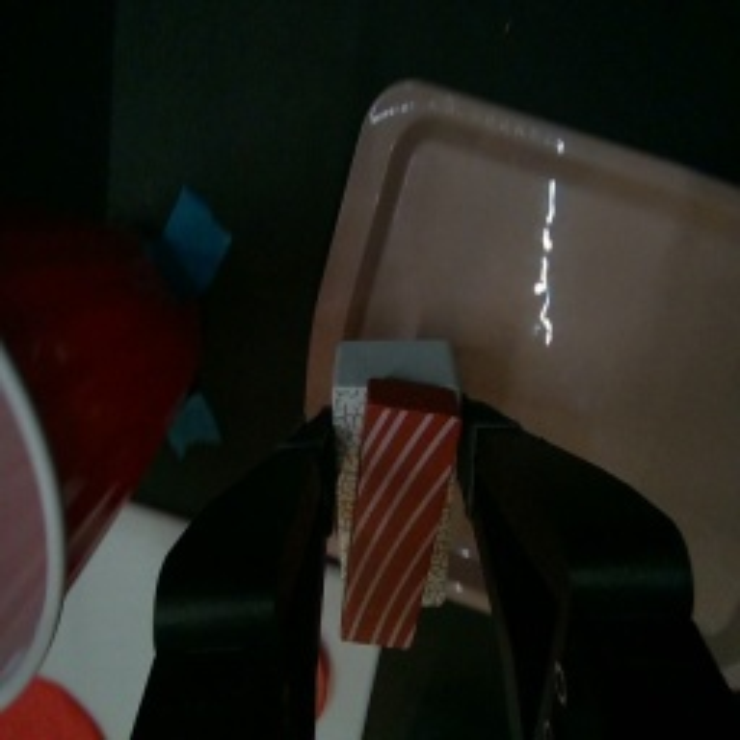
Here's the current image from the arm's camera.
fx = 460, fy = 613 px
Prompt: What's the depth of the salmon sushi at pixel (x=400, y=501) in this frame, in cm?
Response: Approximately 12.3 centimetres.

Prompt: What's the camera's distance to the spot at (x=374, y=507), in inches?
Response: Around 4.9 inches.

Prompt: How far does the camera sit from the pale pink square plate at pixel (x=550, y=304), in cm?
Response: It's roughly 17.4 centimetres from the lens.

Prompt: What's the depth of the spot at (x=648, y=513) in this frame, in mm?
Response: About 77 millimetres from the camera.

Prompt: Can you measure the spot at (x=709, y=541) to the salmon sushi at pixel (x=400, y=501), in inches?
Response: Looks like 6.0 inches.

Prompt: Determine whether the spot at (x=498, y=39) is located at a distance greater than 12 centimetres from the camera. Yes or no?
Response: yes

